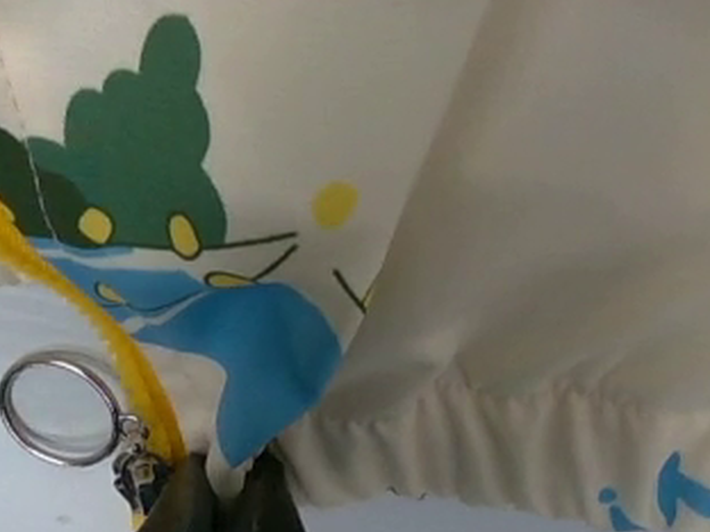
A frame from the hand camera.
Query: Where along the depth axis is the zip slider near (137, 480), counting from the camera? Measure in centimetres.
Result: 14.3 cm
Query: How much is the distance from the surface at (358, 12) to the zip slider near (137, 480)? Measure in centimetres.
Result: 8.7 cm
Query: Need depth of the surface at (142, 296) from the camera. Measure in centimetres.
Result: 10.9 cm
